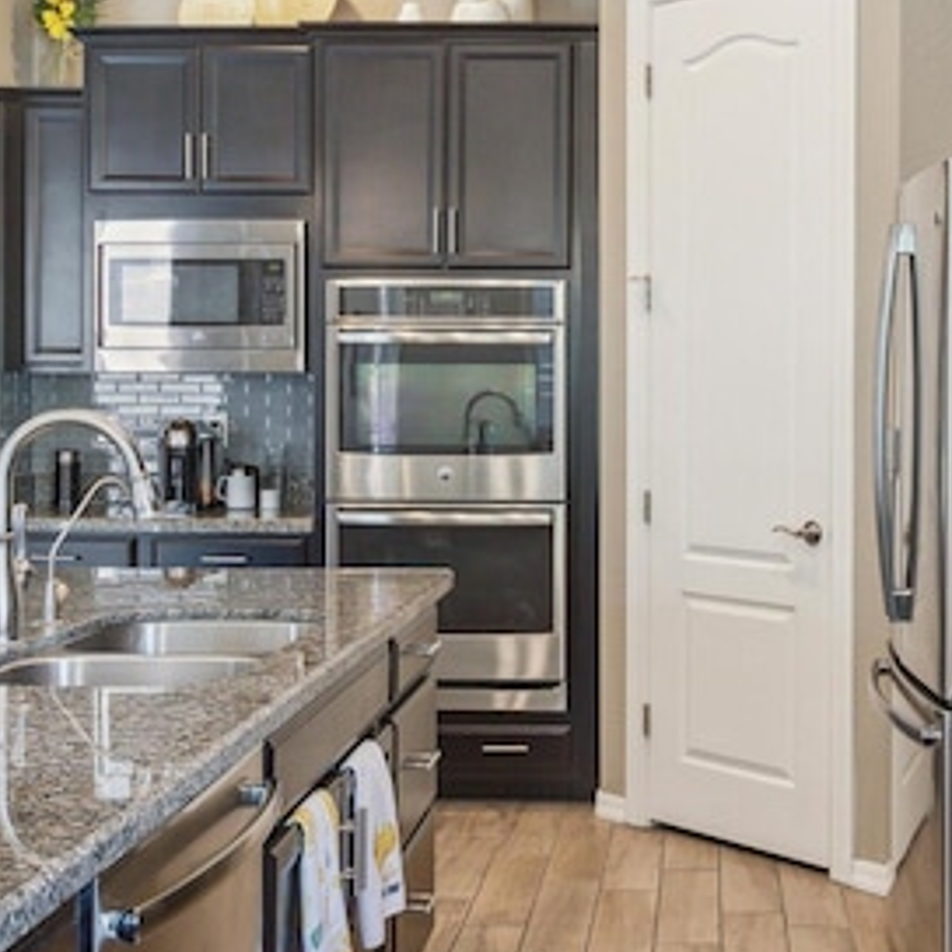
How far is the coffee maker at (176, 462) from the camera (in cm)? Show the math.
Endpoints: (178, 418), (178, 506)
Real size ≈ 28.9 cm
Apparent size = 506 - 418 = 88 px
Focal length ≈ 1580 px
Depth = focal length × real size / apparent size = 1580 × 28.9 / 88 = 518.9 cm
